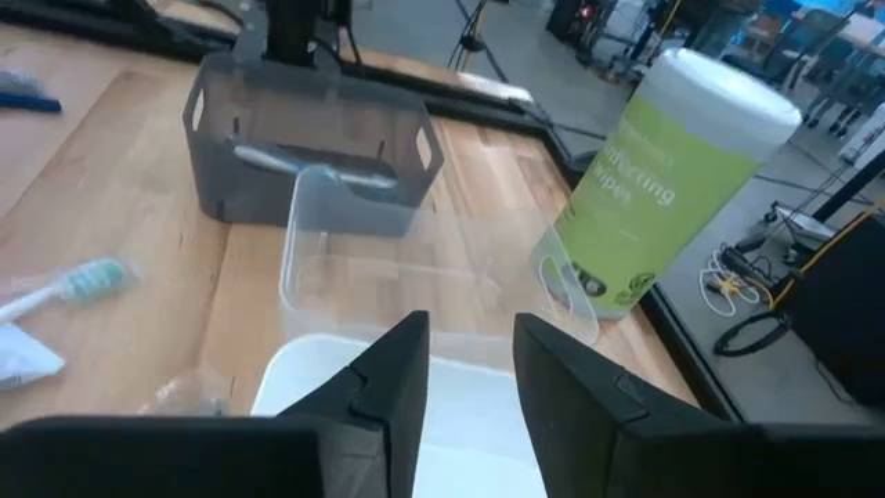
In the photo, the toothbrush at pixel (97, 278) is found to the left of the gripper.
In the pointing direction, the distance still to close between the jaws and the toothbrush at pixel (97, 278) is seventeen centimetres.
